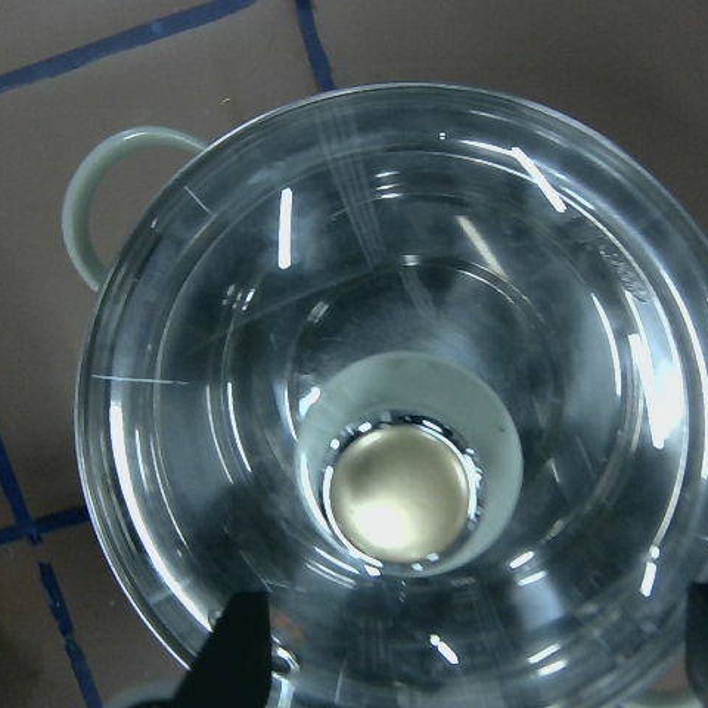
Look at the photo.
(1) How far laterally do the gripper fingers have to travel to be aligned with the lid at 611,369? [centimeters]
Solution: 6.8 centimeters to the right.
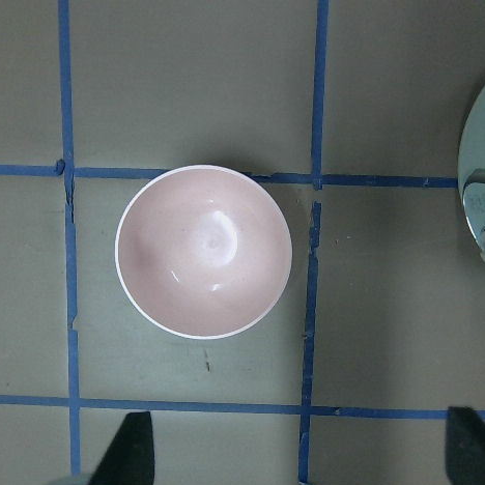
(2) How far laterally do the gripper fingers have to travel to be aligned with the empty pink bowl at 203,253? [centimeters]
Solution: 6.7 centimeters to the left.
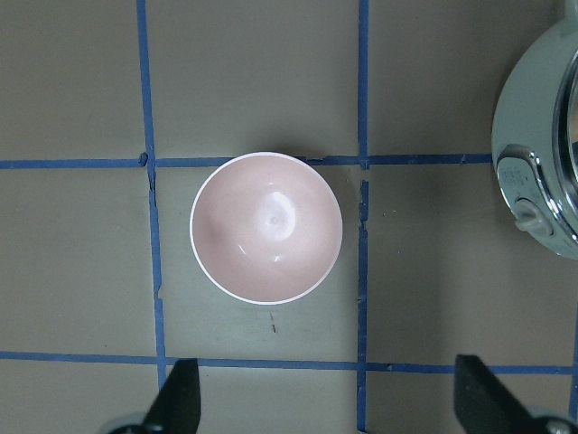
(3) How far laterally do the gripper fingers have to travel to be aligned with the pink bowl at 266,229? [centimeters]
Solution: 4.0 centimeters to the left.
